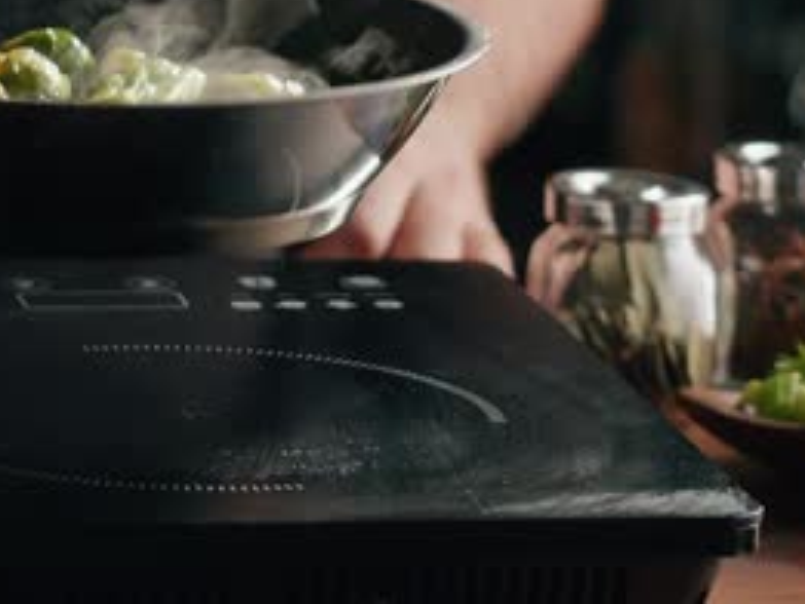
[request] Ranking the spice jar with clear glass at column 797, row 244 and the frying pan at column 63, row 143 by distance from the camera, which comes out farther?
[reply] The spice jar with clear glass
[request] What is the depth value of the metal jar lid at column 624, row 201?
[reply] Roughly 5 ft
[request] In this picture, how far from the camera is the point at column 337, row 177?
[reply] Roughly 4 ft
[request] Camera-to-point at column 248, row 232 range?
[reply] Roughly 4 ft
